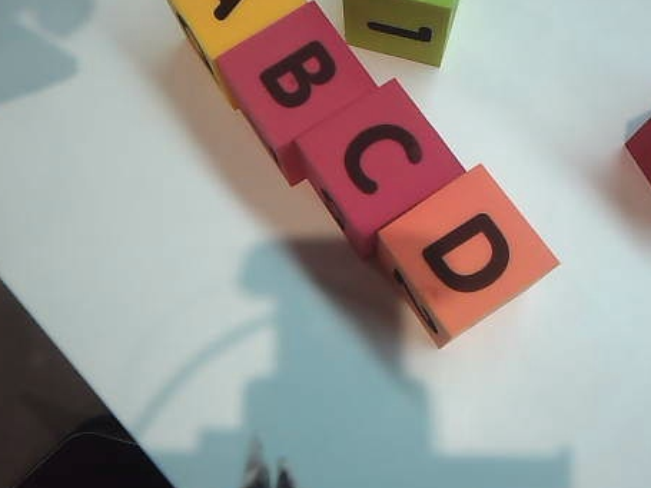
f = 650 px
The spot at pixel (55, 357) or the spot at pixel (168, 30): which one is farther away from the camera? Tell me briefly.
The spot at pixel (55, 357).
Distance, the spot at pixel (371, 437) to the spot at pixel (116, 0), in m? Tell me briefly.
approx 0.256 metres
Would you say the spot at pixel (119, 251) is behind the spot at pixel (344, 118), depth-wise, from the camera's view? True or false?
True
